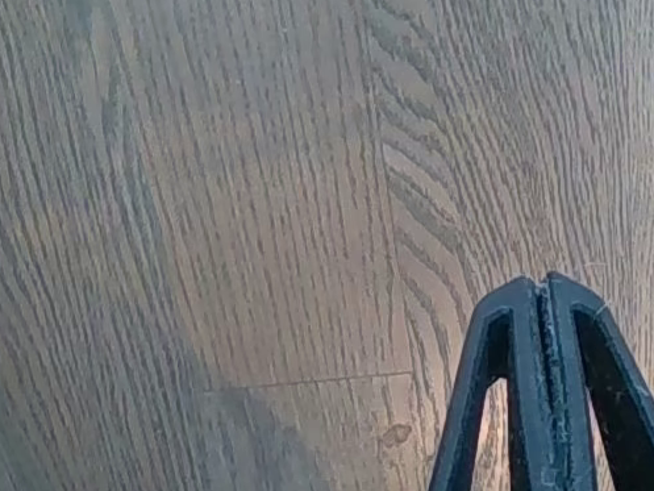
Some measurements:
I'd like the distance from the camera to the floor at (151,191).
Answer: 47.8 cm.
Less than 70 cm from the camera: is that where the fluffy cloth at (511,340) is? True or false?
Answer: No fluffy cloth in view.
